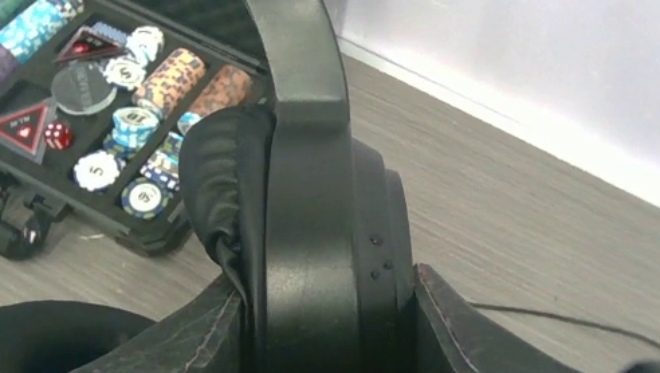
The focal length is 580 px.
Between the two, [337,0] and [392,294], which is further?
[337,0]

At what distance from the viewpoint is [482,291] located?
54.3 cm

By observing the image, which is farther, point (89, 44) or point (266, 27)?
point (89, 44)

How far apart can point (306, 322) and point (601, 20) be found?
514 mm

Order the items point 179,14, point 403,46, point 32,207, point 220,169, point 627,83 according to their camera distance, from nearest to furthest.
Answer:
point 220,169 → point 32,207 → point 627,83 → point 179,14 → point 403,46

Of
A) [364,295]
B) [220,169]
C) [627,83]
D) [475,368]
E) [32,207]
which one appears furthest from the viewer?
[627,83]

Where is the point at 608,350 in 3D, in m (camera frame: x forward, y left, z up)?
(0.522, -0.258, -0.152)

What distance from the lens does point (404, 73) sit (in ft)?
2.207

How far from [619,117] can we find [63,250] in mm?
558

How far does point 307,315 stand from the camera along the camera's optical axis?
0.112m

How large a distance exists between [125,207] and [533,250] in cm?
38.7

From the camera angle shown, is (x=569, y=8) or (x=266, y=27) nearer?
(x=266, y=27)

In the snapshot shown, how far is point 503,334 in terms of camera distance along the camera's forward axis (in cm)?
9.2

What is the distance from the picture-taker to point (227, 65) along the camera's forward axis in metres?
0.577

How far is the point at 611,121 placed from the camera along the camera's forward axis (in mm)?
596

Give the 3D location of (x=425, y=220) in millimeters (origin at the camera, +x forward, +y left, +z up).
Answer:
(577, -96, -34)

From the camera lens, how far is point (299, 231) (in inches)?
4.70

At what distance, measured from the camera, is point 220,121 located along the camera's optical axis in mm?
147

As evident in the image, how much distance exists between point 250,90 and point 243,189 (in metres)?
0.453

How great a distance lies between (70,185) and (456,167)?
1.231 feet

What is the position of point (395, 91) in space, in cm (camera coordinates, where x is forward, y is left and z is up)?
(65.8, -7.4, 10.6)

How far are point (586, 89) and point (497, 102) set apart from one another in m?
0.099

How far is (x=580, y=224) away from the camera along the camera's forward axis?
1.927 ft
